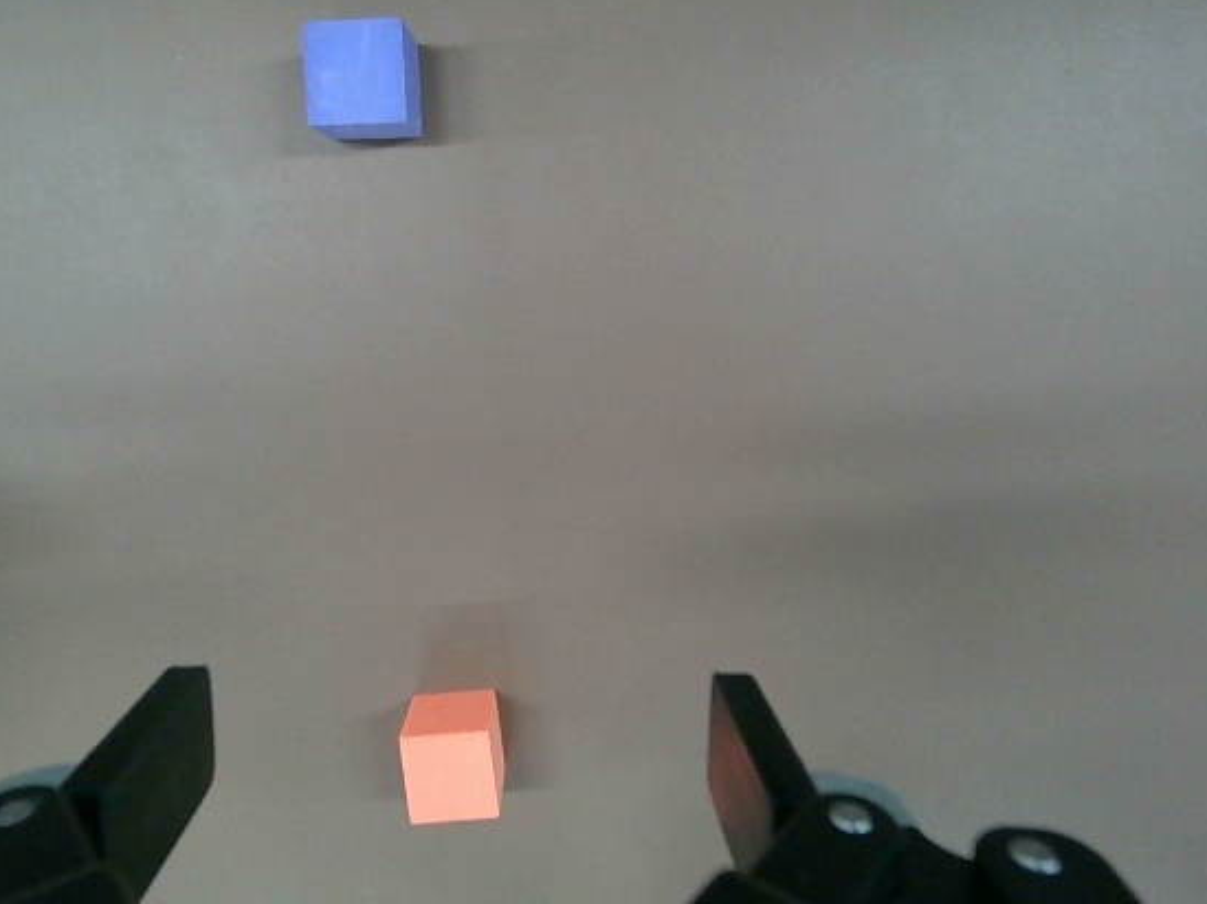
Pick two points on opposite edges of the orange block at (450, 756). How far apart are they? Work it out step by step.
Physical size ≈ 6.6 cm
Edges: (403, 760), (502, 753)
Size in pixels = √((502 − 403)² + (760 − 753)²) = 99 px
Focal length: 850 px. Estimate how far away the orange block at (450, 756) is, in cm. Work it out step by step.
Depth = focal length × physical size / size in pixels = 850 × 6.6 / 99 = 56.7 cm
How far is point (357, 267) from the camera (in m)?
0.576
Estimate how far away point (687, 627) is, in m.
0.606
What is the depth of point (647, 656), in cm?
61.0
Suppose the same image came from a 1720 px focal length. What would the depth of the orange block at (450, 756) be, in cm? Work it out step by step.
Depth = focal length × physical size / size in pixels = 1720 × 6.6 / 99 = 114.7 cm
